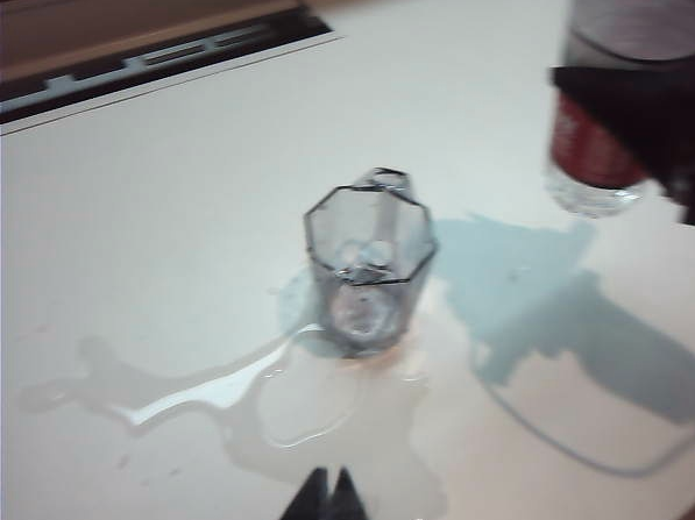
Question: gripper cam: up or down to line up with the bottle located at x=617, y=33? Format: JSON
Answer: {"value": "up"}

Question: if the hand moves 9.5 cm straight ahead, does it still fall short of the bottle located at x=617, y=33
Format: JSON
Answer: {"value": true}

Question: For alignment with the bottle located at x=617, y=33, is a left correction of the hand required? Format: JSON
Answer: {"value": false}

